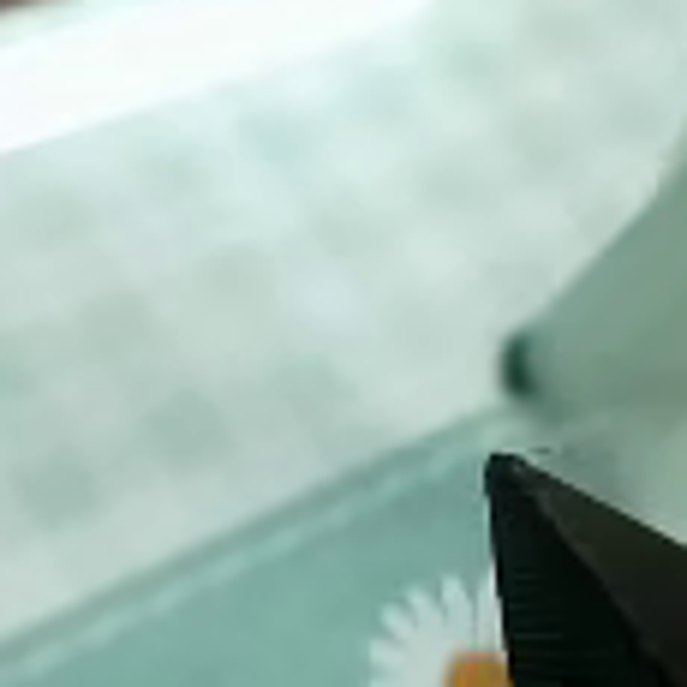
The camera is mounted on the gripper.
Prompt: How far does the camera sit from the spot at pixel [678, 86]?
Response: 977 millimetres

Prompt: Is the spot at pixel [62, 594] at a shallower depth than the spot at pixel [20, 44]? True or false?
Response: true

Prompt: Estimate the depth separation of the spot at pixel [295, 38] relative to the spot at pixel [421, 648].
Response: 190 millimetres

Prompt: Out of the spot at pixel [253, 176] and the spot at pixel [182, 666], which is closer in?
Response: the spot at pixel [182, 666]

